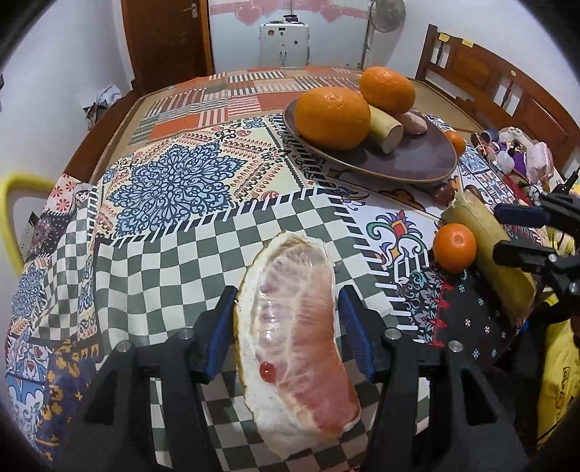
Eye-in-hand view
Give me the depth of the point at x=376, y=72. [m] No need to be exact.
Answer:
0.17 meters
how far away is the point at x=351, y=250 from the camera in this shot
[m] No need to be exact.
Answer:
0.14 meters
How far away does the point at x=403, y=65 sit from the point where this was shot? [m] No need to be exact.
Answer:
1.28 meters
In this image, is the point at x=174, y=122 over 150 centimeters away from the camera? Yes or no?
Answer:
no
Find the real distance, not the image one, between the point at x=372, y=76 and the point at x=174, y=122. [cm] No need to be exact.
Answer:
69 centimeters
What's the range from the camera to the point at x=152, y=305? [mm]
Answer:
116 millimeters
